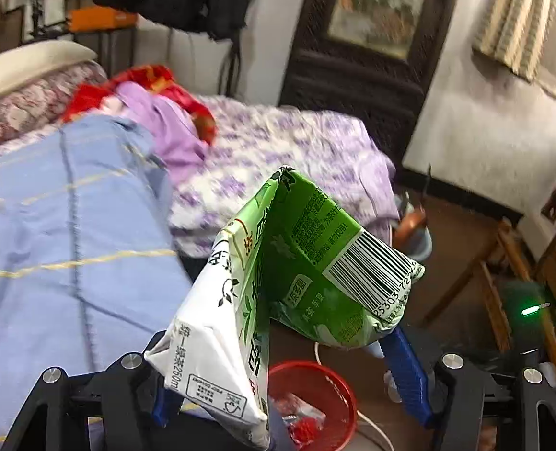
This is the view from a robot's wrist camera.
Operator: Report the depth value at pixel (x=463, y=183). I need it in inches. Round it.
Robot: 58in.
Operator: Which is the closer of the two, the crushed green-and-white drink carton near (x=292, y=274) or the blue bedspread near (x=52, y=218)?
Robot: The crushed green-and-white drink carton.
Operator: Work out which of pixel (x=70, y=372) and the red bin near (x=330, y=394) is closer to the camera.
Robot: Pixel (x=70, y=372).
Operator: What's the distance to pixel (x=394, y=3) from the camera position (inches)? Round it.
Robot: 34in.
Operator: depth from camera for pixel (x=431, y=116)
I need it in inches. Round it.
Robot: 51in.
